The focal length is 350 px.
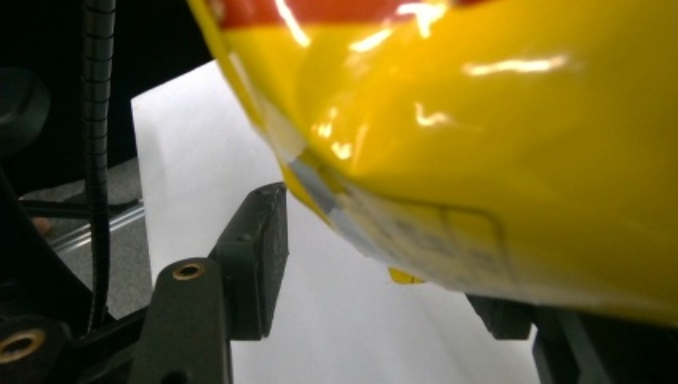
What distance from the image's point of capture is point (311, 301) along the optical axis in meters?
0.178

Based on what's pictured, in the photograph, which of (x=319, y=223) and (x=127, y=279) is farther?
(x=127, y=279)

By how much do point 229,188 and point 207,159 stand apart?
3.9 cm

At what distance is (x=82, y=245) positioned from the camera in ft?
3.592

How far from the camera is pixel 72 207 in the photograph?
1.137 metres

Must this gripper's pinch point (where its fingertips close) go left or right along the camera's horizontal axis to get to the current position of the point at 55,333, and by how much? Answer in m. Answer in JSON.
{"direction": "left", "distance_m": 0.056}

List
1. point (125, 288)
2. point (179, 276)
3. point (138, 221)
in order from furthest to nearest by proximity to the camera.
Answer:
point (138, 221) > point (125, 288) > point (179, 276)

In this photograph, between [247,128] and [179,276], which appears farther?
[247,128]

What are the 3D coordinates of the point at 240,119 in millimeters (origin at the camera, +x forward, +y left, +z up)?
(277, 78, 58)

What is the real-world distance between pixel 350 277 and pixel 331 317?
22 millimetres

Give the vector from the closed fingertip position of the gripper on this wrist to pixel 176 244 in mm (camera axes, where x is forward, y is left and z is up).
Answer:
(106, 111, -27)

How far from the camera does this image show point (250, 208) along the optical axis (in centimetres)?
8.9

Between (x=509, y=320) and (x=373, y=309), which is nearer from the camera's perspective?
(x=509, y=320)

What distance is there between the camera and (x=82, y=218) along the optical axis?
114.9cm

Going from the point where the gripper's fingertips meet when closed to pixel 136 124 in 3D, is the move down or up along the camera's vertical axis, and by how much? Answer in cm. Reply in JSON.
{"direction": "up", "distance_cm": 6.6}

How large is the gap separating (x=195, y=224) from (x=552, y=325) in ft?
0.679

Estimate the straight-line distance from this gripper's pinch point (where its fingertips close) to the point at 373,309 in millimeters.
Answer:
76

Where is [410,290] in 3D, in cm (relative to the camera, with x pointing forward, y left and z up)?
(17.0, -3.5, -4.8)

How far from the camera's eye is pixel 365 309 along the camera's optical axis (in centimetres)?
16.9

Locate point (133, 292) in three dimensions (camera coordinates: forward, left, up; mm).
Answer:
(983, 583, -286)

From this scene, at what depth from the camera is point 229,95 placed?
0.299 metres

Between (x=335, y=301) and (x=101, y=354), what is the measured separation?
0.405ft

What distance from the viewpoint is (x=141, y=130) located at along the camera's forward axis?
0.298 metres

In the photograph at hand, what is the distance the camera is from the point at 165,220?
23.3cm

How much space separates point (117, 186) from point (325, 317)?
134.1cm

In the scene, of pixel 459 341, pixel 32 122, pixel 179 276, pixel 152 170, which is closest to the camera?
pixel 179 276
